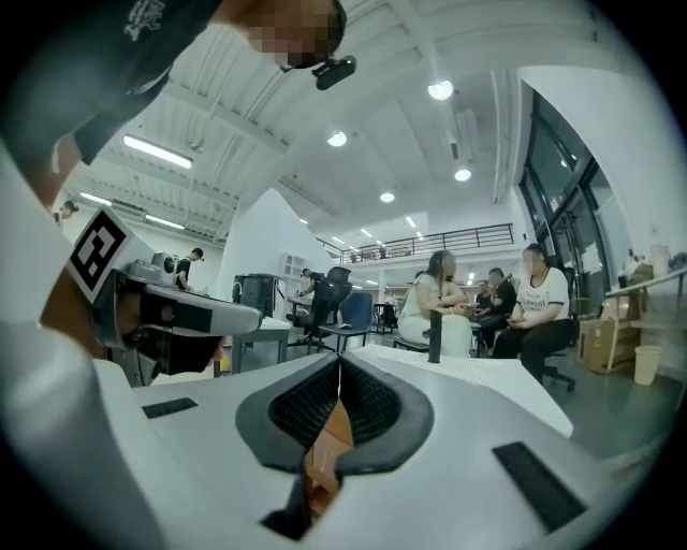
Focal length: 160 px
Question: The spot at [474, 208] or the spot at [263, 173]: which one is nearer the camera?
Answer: spot at [263, 173]

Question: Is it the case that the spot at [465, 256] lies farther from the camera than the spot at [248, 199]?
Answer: yes

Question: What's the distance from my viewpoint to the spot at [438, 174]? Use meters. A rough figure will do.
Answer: 4.1

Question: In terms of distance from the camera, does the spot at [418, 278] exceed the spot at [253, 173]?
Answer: no

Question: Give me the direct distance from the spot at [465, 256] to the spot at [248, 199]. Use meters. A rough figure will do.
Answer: 6.1

